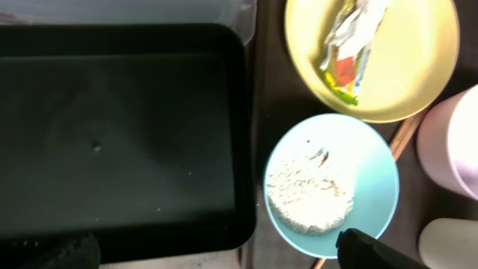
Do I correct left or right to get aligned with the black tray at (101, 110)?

Left.

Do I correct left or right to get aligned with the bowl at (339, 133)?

Right.

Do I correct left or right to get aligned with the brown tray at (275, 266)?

Right.

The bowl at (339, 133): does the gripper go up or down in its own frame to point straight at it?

Down.

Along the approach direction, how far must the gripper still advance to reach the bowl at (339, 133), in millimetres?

170 mm.

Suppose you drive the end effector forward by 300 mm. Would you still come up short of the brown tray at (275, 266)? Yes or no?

No.

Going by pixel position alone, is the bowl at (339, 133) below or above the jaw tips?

Above.

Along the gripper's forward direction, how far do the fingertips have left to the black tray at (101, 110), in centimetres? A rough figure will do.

16 cm.

